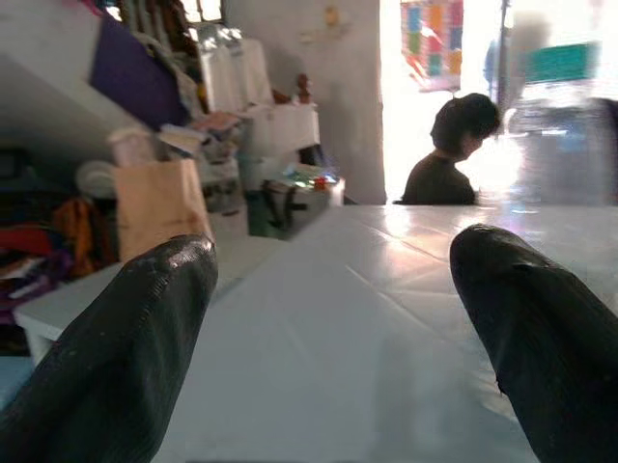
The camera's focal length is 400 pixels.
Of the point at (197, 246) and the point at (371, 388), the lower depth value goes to the point at (197, 246).
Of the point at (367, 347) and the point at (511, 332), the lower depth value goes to the point at (511, 332).
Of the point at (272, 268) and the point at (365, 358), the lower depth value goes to the point at (365, 358).
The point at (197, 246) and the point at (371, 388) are 0.20 meters apart.
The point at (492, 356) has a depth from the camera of 0.08 meters.
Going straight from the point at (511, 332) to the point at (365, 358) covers 0.23 meters.
